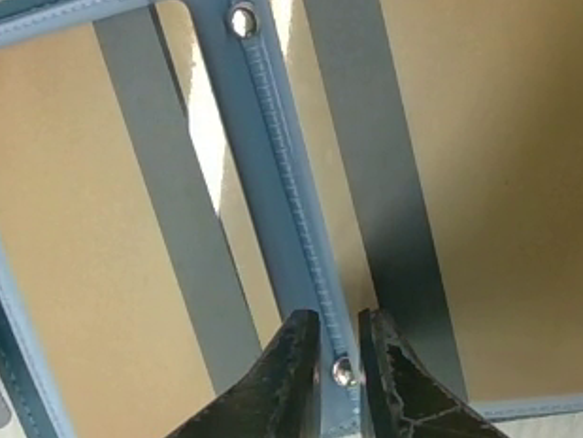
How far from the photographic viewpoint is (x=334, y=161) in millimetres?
145

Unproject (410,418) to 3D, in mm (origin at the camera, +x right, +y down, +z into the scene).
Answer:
(14, 23, 93)

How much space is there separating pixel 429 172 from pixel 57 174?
7.2 centimetres

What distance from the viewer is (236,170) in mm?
152

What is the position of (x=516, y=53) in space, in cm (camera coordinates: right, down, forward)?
(3.7, -2.7, 13.1)

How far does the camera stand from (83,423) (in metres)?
0.18

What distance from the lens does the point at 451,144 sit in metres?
0.14

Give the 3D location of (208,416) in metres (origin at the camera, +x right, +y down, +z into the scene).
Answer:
(-0.009, 0.023, 0.096)

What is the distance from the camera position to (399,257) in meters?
0.15

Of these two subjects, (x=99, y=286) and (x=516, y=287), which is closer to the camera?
(x=516, y=287)

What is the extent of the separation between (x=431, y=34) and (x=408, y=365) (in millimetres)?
56

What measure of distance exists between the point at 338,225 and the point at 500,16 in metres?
0.05

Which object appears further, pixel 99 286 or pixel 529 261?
pixel 99 286

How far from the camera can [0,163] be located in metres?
0.16

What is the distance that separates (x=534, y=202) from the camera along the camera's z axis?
0.14 m

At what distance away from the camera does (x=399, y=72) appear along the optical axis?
0.450 feet

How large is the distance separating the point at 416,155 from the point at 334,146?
0.047 ft

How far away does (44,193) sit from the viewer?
16.4 centimetres

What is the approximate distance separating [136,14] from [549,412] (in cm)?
10.6

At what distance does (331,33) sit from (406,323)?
55 mm

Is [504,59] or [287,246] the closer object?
[504,59]
